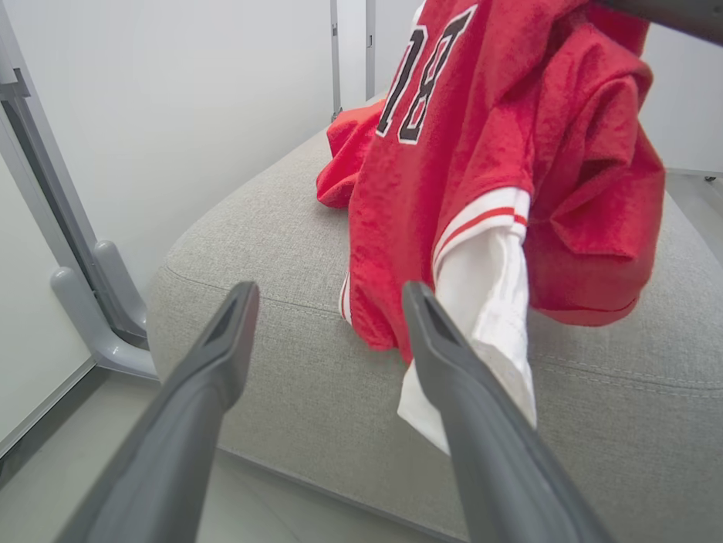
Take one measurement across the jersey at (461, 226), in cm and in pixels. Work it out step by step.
True size ~ 15.7 cm
Edge pixels: (349, 226), (660, 226)
Apparent size = 660 - 349 = 311 px
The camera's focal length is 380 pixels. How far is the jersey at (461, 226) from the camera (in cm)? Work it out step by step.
Distance = focal length * true size / apparent size = 380 * 15.7 / 311 = 19.2 cm
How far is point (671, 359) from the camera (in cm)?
23.6
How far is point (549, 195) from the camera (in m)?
0.166
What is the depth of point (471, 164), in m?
0.167
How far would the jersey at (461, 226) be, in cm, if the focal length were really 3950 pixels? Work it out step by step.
Distance = focal length * true size / apparent size = 3950 * 15.7 / 311 = 199.4 cm
